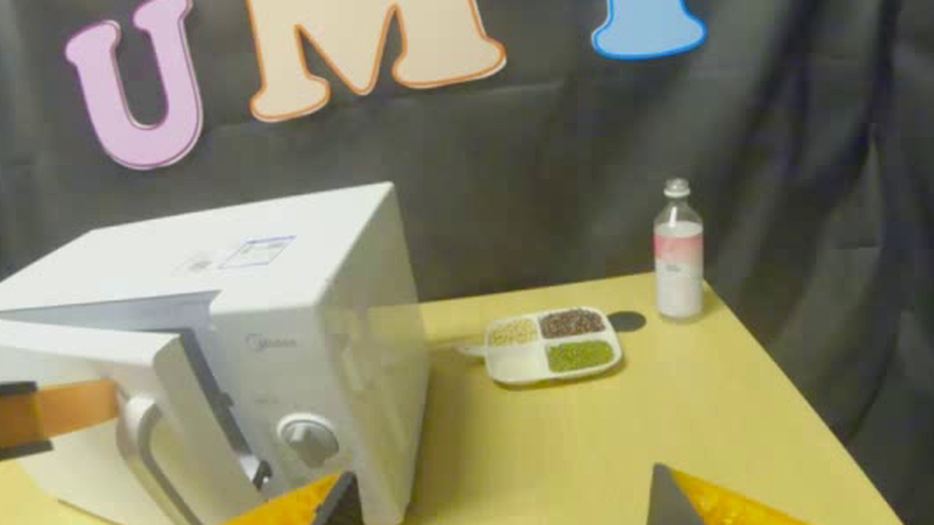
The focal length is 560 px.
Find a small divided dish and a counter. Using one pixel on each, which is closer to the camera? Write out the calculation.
Small divided dish: at (555, 343), depth ≈ 64.7 cm
Counter: at (581, 446), depth ≈ 47.8 cm
Compare the depths: 47.8 < 64.7
Closer: counter
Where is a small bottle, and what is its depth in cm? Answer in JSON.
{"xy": [680, 250], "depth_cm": 62.0}
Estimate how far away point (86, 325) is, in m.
0.354
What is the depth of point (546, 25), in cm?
65.9
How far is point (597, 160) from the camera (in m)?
0.733
